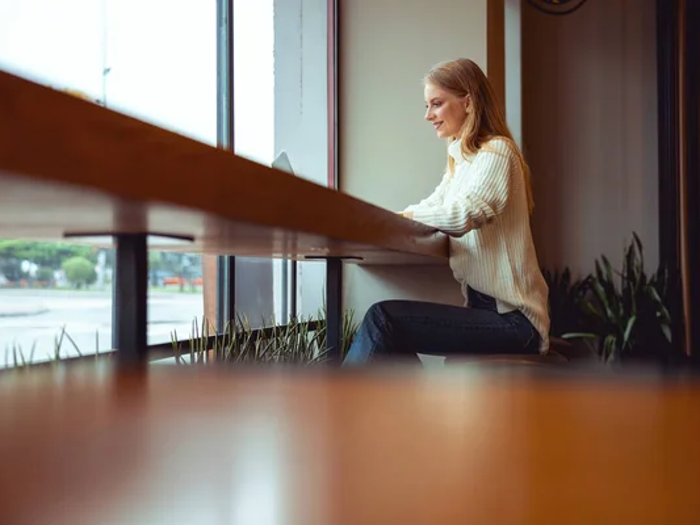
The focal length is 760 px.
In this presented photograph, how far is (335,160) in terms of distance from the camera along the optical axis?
3654mm

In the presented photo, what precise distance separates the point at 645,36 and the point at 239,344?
142 inches

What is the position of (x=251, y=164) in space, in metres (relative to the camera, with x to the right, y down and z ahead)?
(-0.06, -0.06, 0.44)

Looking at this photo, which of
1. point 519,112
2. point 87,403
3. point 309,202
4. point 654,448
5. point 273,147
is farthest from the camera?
point 519,112

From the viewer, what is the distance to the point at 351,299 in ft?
11.9

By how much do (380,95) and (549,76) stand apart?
1.79 meters

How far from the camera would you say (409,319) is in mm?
1957

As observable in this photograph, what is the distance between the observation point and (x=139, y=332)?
558 mm

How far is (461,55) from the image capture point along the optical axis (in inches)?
140

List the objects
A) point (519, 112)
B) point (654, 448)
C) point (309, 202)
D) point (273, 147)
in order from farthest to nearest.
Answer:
point (519, 112)
point (273, 147)
point (309, 202)
point (654, 448)

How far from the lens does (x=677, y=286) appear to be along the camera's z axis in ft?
14.4

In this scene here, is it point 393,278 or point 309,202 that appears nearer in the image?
point 309,202

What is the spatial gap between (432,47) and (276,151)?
89 cm

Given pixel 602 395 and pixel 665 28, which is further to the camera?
pixel 665 28

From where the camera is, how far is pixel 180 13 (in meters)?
2.56

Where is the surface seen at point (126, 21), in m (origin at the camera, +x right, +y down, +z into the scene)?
(-0.64, -0.69, 2.18)

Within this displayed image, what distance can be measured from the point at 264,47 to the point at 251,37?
218 mm

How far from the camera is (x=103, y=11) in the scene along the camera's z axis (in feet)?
6.81

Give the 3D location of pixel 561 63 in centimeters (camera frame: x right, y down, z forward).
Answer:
(138, -130, 493)

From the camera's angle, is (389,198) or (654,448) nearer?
(654,448)

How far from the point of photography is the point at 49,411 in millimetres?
258

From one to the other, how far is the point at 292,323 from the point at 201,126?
0.91m

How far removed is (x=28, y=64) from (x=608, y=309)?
3541mm
